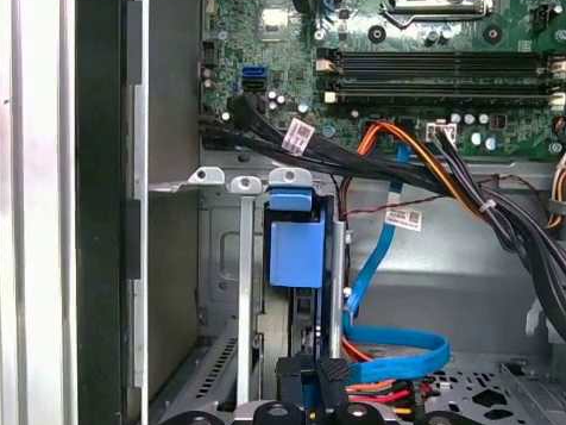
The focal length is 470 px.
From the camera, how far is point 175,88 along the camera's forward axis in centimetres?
27.2

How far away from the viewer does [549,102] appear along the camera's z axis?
0.967 ft

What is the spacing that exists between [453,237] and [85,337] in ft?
0.842

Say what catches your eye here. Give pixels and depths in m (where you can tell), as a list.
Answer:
- SATA cable (397, 368)
- disk (294, 251): 0.193 m

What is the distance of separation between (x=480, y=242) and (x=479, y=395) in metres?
0.104

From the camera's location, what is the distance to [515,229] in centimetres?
26.5

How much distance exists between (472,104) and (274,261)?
194mm

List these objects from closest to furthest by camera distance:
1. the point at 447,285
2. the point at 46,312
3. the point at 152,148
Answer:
the point at 152,148, the point at 447,285, the point at 46,312

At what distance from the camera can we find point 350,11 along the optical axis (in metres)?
0.317

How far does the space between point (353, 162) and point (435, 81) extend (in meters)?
0.096

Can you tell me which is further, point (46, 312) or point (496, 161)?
point (46, 312)

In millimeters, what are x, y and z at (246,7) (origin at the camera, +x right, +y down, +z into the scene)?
(-25, -143, 324)

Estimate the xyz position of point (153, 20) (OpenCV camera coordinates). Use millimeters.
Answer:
(-63, -93, 226)

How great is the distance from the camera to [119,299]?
185 millimetres

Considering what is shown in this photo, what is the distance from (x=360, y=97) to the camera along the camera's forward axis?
0.308 m

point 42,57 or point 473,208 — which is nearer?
point 473,208

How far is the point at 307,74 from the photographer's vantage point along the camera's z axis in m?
0.323

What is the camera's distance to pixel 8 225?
1.238ft
